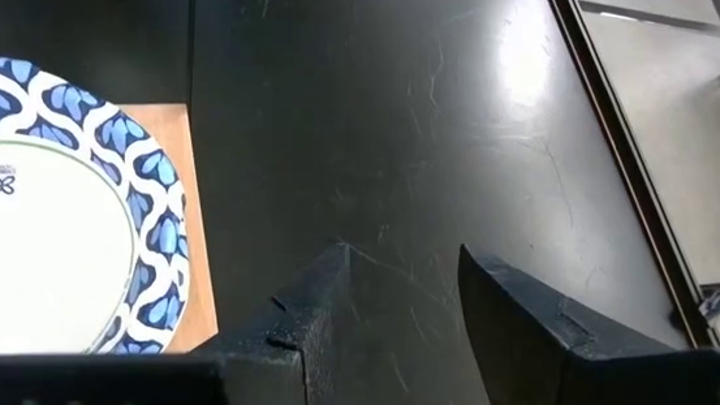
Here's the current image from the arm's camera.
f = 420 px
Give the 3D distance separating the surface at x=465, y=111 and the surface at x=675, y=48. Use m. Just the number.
2.597
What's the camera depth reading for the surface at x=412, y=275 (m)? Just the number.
0.376
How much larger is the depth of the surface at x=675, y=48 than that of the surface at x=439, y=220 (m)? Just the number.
1.892
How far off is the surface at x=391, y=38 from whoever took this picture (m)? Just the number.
0.455
